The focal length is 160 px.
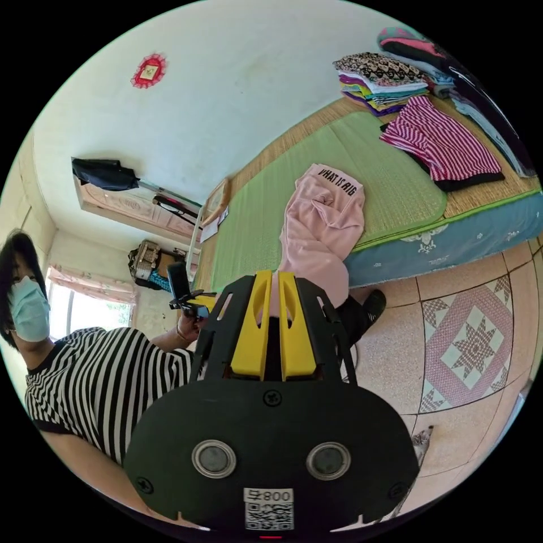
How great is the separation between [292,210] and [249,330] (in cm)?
47.1

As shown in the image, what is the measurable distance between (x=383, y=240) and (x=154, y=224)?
213.9cm

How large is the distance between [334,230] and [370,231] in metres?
0.089

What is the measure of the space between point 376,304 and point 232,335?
69.9 cm

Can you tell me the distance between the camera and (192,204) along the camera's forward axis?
1.240 metres

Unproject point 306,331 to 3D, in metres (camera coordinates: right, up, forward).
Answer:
(0.016, -0.028, 0.074)

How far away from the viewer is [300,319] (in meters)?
0.079

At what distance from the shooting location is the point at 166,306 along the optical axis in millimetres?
2237

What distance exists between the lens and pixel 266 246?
56.8 cm

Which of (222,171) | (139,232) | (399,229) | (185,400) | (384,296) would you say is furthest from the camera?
(139,232)

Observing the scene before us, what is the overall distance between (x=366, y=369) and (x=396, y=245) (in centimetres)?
61.0

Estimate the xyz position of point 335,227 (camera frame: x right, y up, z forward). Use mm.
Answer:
(149, 114, 358)

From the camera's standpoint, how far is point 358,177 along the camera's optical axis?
1.175 feet

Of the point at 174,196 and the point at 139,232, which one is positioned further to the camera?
the point at 139,232

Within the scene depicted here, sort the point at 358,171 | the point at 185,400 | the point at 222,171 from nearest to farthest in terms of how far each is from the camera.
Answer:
the point at 185,400 < the point at 358,171 < the point at 222,171

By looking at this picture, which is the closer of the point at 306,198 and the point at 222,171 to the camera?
the point at 306,198

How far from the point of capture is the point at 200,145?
2.466 feet

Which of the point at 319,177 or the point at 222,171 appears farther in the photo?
the point at 222,171

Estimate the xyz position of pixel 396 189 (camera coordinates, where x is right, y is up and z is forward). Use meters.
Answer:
(0.292, 0.202, 0.277)

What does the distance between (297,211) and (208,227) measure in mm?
808

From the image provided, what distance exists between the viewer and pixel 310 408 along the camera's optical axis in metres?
0.041

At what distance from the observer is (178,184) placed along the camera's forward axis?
40.24 inches

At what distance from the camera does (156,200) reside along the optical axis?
1034 mm
